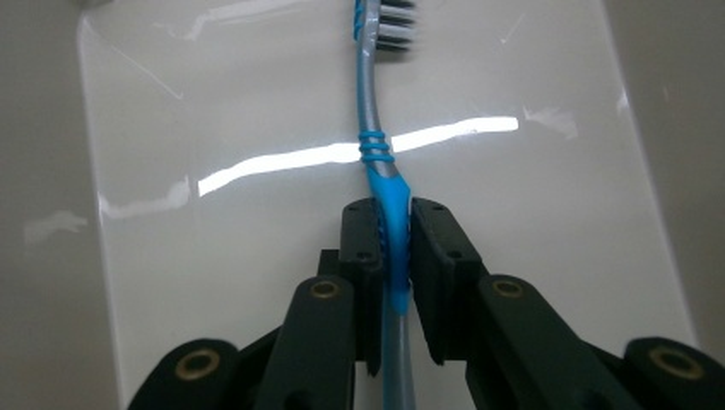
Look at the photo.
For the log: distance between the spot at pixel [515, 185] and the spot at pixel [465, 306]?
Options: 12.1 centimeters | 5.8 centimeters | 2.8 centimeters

5.8 centimeters

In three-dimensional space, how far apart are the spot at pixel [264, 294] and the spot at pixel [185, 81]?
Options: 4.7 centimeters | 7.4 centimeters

7.4 centimeters

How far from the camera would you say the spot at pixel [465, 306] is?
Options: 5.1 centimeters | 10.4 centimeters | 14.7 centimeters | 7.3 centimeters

7.3 centimeters

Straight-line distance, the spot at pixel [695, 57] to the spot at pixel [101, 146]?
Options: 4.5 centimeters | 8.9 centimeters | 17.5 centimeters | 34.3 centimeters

17.5 centimeters

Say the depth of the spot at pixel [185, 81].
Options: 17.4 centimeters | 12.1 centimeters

12.1 centimeters

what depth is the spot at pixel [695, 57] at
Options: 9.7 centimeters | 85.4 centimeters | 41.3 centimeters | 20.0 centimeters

9.7 centimeters

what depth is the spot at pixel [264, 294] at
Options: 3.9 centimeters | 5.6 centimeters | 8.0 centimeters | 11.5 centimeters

11.5 centimeters

